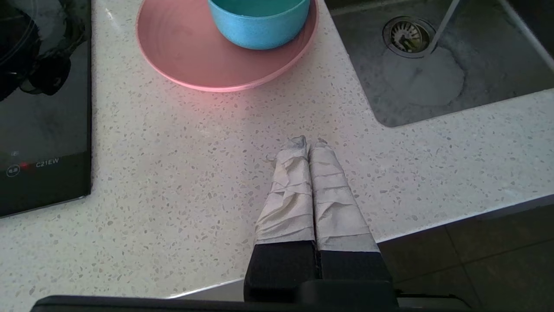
So how far away from us is the plate located at (194, 56) in this picture? In metres, please. 0.315 m
Please tell me the depth of the black hob located at (43, 108) as seen from the camera. In metres, please. 0.299 m
Please tell me the depth of the point at (160, 222) as seen from the camera. In metres, please. 0.261 m
